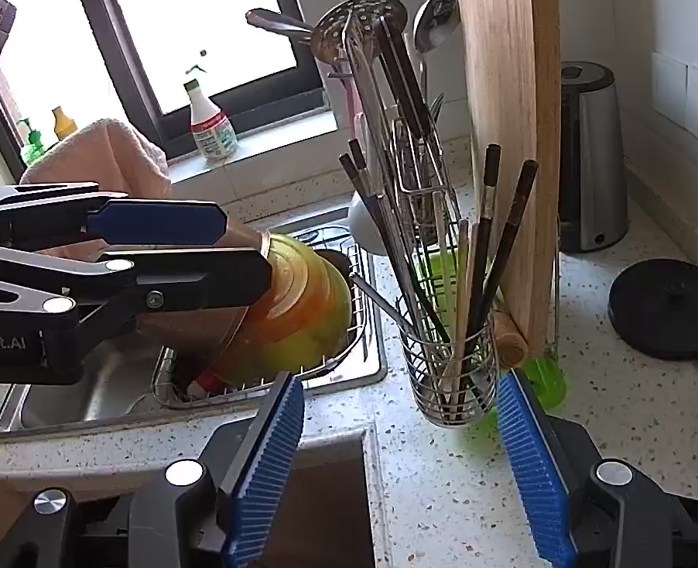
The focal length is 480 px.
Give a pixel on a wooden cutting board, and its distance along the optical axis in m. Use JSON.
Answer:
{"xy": [510, 121], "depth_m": 0.328}

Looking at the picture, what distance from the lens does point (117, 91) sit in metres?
0.903

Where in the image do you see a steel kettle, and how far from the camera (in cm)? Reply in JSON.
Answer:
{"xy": [595, 160], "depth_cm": 52.5}

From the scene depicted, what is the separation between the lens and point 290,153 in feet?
2.917

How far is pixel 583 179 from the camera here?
1.765ft

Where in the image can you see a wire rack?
[405,136]

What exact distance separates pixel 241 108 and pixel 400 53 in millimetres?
703

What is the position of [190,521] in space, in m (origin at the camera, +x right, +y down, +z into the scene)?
(-0.029, 0.042, 0.075)

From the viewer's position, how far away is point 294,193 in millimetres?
932

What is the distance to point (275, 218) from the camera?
0.933 meters

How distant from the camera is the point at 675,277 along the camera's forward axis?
1.606 ft

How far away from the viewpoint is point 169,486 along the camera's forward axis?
78mm

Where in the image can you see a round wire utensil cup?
(452, 376)

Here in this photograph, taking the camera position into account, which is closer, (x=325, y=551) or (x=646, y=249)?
(x=646, y=249)

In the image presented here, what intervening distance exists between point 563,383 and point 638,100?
44.7cm

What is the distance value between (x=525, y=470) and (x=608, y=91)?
54.9cm

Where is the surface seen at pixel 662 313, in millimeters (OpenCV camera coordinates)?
(356, 37, 462)

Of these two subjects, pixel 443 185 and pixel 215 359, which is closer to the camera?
pixel 443 185

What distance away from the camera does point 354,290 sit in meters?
0.730

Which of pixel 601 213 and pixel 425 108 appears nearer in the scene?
pixel 425 108

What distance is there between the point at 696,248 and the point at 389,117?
451 millimetres

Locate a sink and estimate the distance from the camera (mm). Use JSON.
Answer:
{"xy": [104, 392], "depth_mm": 963}
